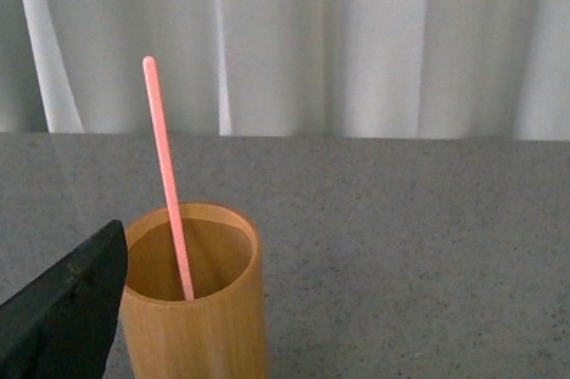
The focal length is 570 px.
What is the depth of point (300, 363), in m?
0.39
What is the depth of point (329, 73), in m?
0.64
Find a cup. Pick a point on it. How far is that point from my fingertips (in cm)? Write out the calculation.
Where the fingertips would meet: at (348, 237), depth ≈ 10.0 cm
Cup: at (198, 352), depth ≈ 29.2 cm
Forward = object depth − fingertip depth = 29.2 − 10.0 = 19.2 cm
Right of the fingertips ≈ -6.1 cm
Down from the fingertips ≈ 10.2 cm
Total distance = √(forward² + right² + down²) = √(19.2² + (-6.1)² + 10.2²) = 22.6 cm
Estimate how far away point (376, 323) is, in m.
0.42
